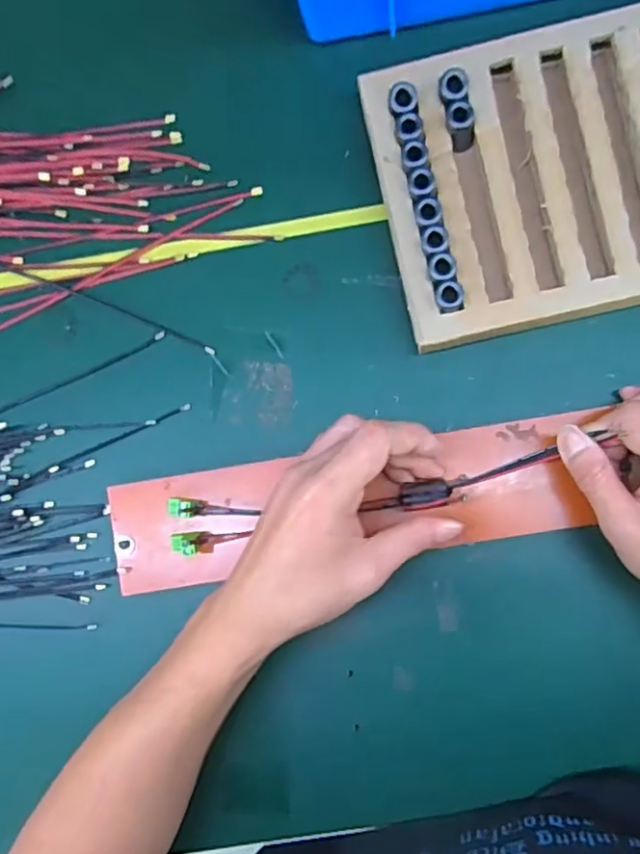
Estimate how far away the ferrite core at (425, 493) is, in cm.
38.1
